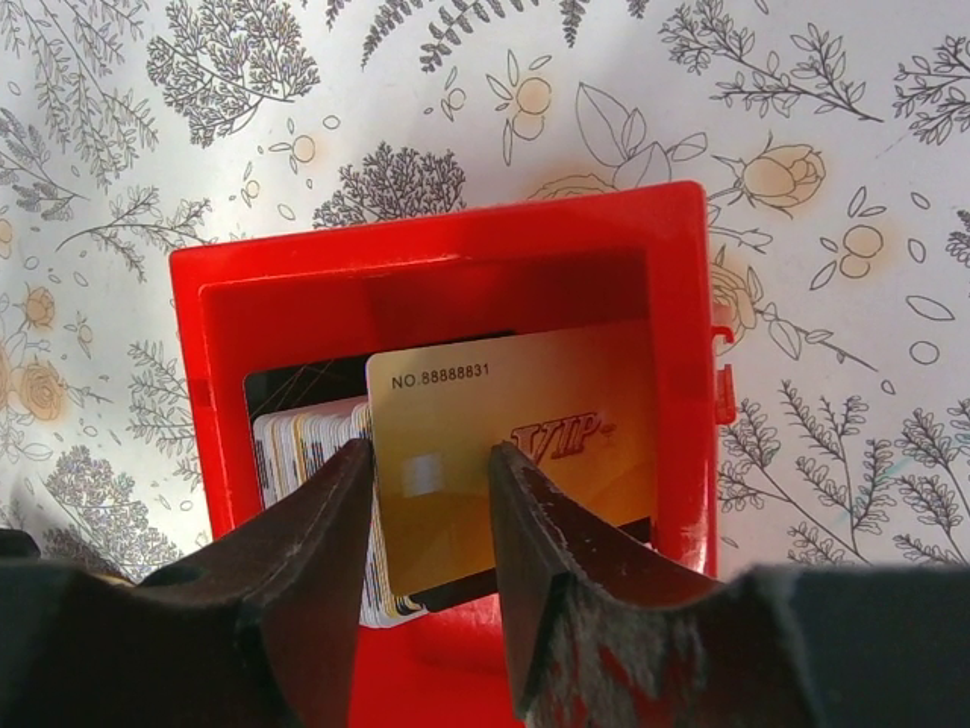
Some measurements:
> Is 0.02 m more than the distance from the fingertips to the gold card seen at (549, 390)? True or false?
false
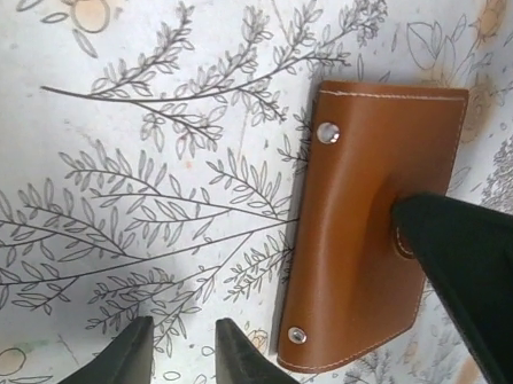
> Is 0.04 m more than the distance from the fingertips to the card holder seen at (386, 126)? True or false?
false
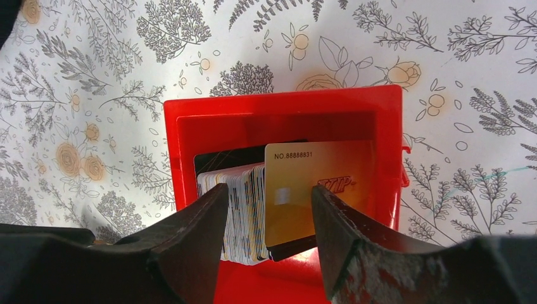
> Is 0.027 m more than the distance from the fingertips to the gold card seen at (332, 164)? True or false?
false
